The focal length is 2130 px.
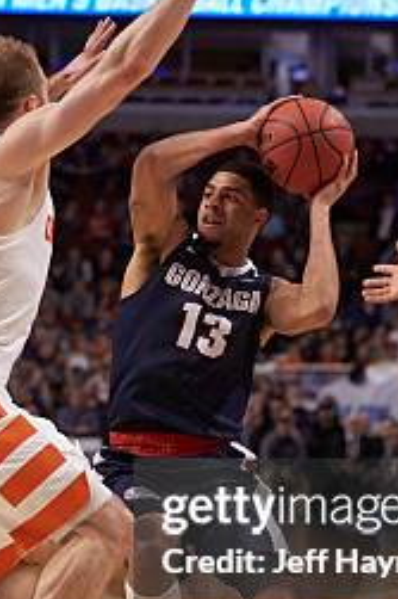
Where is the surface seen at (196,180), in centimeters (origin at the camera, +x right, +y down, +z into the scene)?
(-4, -185, 3315)

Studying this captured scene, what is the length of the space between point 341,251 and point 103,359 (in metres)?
7.68

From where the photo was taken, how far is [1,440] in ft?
19.8

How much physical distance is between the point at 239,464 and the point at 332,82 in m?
30.5

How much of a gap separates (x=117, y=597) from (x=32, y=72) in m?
8.26

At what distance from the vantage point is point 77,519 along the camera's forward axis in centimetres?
614

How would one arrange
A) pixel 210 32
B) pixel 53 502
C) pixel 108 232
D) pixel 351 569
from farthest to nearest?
pixel 210 32 > pixel 108 232 > pixel 351 569 > pixel 53 502

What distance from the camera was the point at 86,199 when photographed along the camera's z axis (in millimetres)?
33756

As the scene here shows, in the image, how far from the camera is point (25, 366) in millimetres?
25447

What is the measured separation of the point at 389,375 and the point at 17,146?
17.9 metres

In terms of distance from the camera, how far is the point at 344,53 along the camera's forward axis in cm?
3883

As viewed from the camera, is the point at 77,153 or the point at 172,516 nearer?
the point at 172,516

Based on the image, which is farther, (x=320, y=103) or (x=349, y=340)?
(x=349, y=340)

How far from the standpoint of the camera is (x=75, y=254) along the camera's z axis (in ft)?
101

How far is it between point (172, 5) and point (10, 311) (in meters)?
1.03

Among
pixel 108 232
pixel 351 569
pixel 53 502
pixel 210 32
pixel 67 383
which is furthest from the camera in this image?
pixel 210 32

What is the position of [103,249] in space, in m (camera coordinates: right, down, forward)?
(-1.40, -0.73, 31.28)

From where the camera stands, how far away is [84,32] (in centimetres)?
3702

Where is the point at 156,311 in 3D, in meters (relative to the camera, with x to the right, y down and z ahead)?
(-0.14, 0.04, 6.96)

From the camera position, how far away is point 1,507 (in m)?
6.05

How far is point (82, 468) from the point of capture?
615 centimetres

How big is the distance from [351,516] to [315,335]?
455 inches

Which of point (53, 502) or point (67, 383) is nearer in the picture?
point (53, 502)
